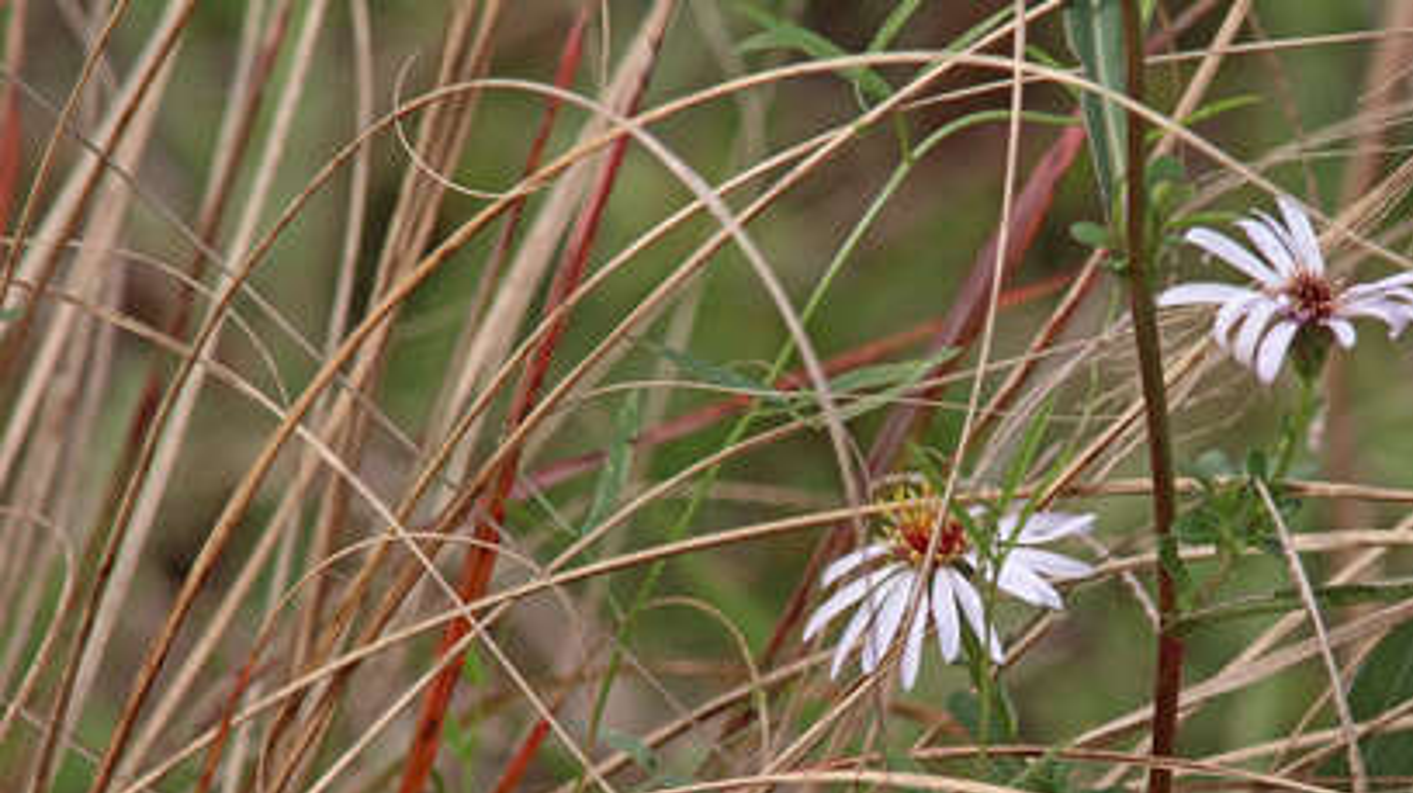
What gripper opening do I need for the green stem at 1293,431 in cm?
0.2cm.
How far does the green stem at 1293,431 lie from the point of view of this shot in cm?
38.6cm.
